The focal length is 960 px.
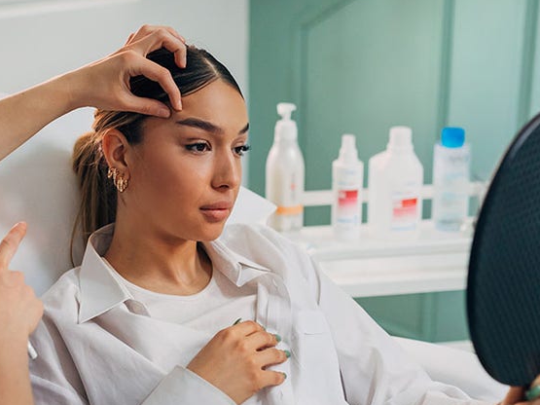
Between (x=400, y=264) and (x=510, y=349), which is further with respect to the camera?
(x=400, y=264)

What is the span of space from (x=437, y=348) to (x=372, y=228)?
52cm

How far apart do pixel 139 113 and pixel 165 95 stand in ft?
0.13

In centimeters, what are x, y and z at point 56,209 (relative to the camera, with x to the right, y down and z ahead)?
(-31, 1, 138)

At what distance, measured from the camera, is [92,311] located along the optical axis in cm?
117

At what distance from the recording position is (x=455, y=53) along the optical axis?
2244 millimetres

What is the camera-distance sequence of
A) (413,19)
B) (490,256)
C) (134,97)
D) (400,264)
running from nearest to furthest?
1. (490,256)
2. (134,97)
3. (400,264)
4. (413,19)

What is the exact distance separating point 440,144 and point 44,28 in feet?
3.27

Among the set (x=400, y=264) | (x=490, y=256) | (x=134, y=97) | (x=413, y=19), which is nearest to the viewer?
(x=490, y=256)

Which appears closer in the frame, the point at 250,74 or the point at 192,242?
the point at 192,242

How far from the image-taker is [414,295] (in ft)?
8.07

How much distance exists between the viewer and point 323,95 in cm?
256

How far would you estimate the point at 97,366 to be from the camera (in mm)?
1123

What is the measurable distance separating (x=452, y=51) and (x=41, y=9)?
99 cm

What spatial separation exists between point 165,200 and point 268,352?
0.25 m

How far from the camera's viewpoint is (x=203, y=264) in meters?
1.36

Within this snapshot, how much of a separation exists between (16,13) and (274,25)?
2.24ft

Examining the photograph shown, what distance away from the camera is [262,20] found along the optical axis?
2574 millimetres

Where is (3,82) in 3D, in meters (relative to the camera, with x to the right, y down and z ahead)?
(-0.64, -0.29, 2.26)

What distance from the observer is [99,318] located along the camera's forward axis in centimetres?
118

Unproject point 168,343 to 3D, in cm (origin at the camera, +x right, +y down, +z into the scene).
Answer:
(-13, 18, 118)

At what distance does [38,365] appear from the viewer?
1125 millimetres
